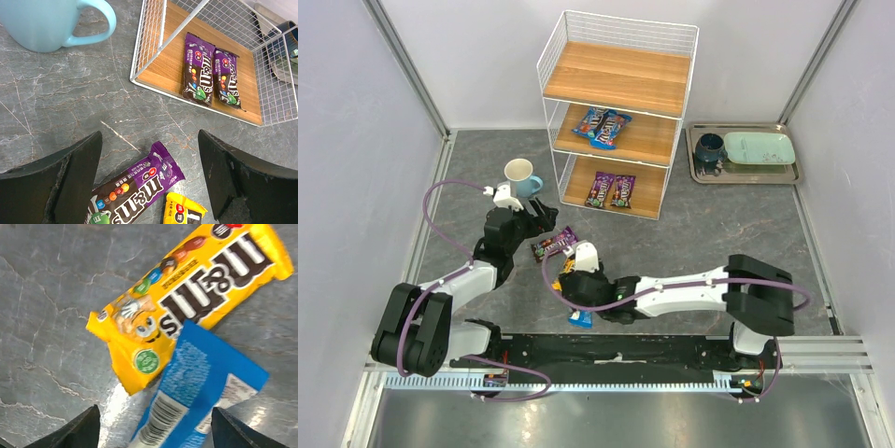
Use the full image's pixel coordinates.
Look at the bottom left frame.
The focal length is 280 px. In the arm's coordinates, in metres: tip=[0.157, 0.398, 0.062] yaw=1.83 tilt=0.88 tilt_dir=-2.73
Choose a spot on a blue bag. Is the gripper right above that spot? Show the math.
Blue bag: pixel (178, 428)
Where the gripper would land: (162, 409)
Offset right in the picture ≈ 0.009 m
Offset up in the picture ≈ -0.012 m
Picture right, in the arm's axes = (cos(yaw), sin(yaw)) = (cos(1.83), sin(1.83)) = (-0.256, 0.967)
Picture up, in the arm's axes = (-sin(yaw), cos(yaw)) = (-0.967, -0.256)
Move = offset right · picture right + offset up · picture up = 0.009 · (-0.256, 0.967) + (-0.012) · (-0.967, -0.256) = (0.009, 0.012) m
Goal = tip + move = (0.157, 0.398) + (0.009, 0.012) = (0.166, 0.410) m
Distance to move = √(0.009² + 0.012²) = 0.015 m
Lined up (within 0.02 m)? 0.015 < 0.02, so yes
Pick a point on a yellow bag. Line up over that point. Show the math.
Yellow bag: pixel (192, 291)
Where the gripper would land: (162, 409)
Offset right in the picture ≈ 0.019 m
Offset up in the picture ≈ 0.072 m
Picture right, in the arm's axes = (cos(yaw), sin(yaw)) = (cos(1.83), sin(1.83)) = (-0.256, 0.967)
Picture up, in the arm's axes = (-sin(yaw), cos(yaw)) = (-0.967, -0.256)
Move = offset right · picture right + offset up · picture up = 0.019 · (-0.256, 0.967) + 0.072 · (-0.967, -0.256) = (-0.074, 0.000) m
Goal = tip + move = (0.157, 0.398) + (-0.074, 0.000) = (0.083, 0.398) m
Distance to move = √((-0.074)² + 0.000²) = 0.074 m
Lined up to begin with (within 0.02 m)? 0.074 ≥ 0.02, so no
